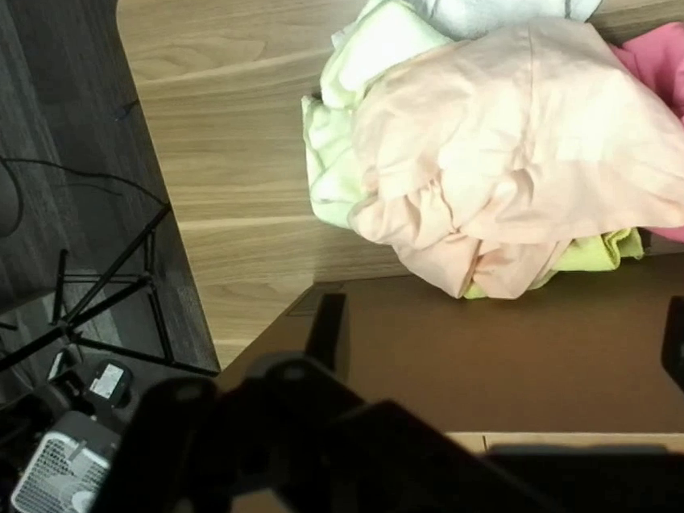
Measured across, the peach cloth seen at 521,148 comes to 27.1 cm.
